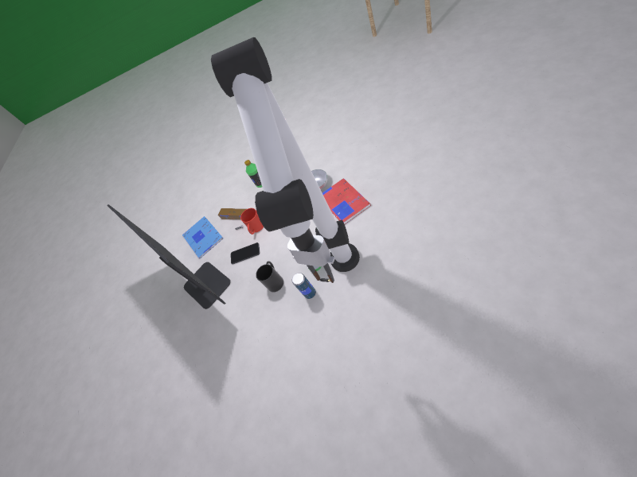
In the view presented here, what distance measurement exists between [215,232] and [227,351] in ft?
2.127

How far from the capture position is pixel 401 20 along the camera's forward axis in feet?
7.686

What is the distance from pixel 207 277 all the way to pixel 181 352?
34.7 centimetres

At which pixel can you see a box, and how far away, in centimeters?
(231, 213), 177.9 centimeters

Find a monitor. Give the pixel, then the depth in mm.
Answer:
(203, 272), 1657 mm

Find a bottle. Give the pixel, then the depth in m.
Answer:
(252,172), 1.787 m

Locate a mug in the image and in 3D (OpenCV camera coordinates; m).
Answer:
[272,281], at (-0.187, 0.177, 1.409)

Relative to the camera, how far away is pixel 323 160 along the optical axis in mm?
1826

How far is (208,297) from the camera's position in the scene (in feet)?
5.120

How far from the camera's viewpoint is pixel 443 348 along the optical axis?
3.686 feet

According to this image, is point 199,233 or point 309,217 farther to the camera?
point 199,233

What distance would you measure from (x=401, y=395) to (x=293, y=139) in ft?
2.785

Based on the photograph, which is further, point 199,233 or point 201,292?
point 199,233

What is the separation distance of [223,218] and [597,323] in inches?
62.75

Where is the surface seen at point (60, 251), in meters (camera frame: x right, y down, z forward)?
(-1.641, 0.083, 2.188)

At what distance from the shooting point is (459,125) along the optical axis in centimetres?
164.0

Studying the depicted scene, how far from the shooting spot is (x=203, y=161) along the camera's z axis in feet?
7.230

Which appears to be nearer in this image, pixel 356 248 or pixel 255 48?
pixel 255 48

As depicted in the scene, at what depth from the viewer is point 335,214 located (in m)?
1.570

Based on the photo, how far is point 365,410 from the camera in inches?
43.32

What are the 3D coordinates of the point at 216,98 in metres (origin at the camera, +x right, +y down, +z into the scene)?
(-0.773, -1.070, 2.622)
